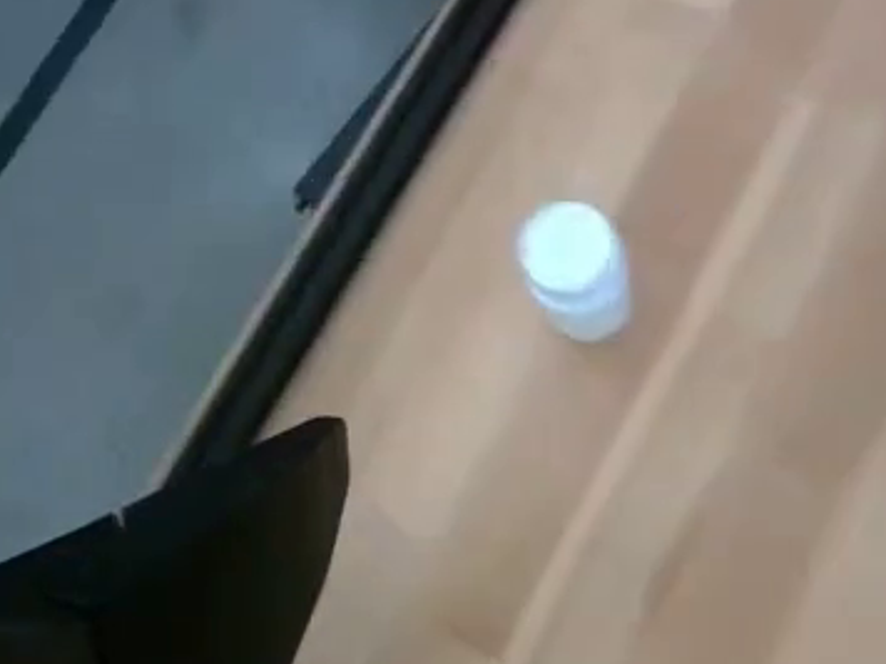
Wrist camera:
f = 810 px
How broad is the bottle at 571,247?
3.7cm
